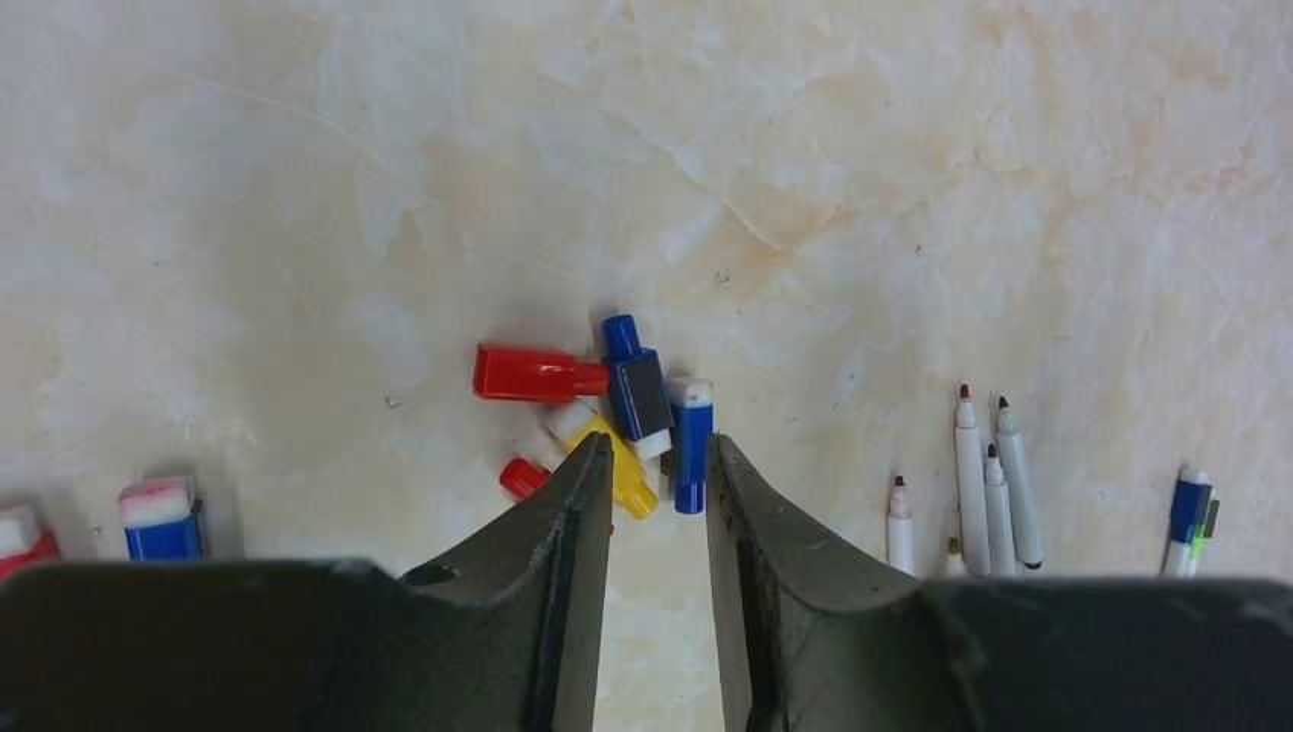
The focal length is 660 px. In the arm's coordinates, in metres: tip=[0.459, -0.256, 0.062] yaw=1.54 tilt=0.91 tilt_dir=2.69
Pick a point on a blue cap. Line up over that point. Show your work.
Blue cap: at (616, 327)
Spot straight below the gripper: (587, 424)
Offset right in the picture: about 0.005 m
Offset up in the picture: about 0.027 m
Picture right, in the arm's axes = (cos(yaw), sin(yaw)) = (cos(1.54), sin(1.54)) = (0.031, 1.000)
Picture up, in the arm's axes = (-sin(yaw), cos(yaw)) = (-1.000, 0.031)
Move = offset right * picture right + offset up * picture up = 0.005 * (0.031, 1.000) + 0.027 * (-1.000, 0.031) = (-0.027, 0.006) m
Goal = tip + move = (0.459, -0.256) + (-0.027, 0.006) = (0.432, -0.250) m
Length of the move = sqrt((-0.027)^2 + 0.006^2) = 0.028 m
Already lined up (within 0.02 m)? 0.028 >= 0.02, so no
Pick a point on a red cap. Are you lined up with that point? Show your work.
Red cap: at (523, 374)
Spot straight below the gripper: (587, 424)
Offset right in the picture: about -0.023 m
Offset up in the picture: about 0.016 m
Picture right, in the arm's axes = (cos(yaw), sin(yaw)) = (cos(1.54), sin(1.54)) = (0.031, 1.000)
Picture up, in the arm's axes = (-sin(yaw), cos(yaw)) = (-1.000, 0.031)
Move = offset right * picture right + offset up * picture up = -0.023 * (0.031, 1.000) + 0.016 * (-1.000, 0.031) = (-0.017, -0.023) m
Goal = tip + move = (0.459, -0.256) + (-0.017, -0.023) = (0.442, -0.279) m
Length of the move = sqrt((-0.017)^2 + (-0.023)^2) = 0.029 m
Lined up (within 0.02 m)? 0.029 >= 0.02, so no
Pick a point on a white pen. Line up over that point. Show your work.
White pen: at (967, 426)
Spot straight below the gripper: (587, 424)
Offset right in the picture: about 0.160 m
Offset up in the picture: about -0.012 m
Picture right, in the arm's axes = (cos(yaw), sin(yaw)) = (cos(1.54), sin(1.54)) = (0.031, 1.000)
Picture up, in the arm's axes = (-sin(yaw), cos(yaw)) = (-1.000, 0.031)
Move = offset right * picture right + offset up * picture up = 0.160 * (0.031, 1.000) + (-0.012) * (-1.000, 0.031) = (0.017, 0.160) m
Goal = tip + move = (0.459, -0.256) + (0.017, 0.160) = (0.476, -0.096) m
Length of the move = sqrt(0.017^2 + 0.160^2) = 0.161 m
Already lined up (within 0.02 m)? 0.161 >= 0.02, so no
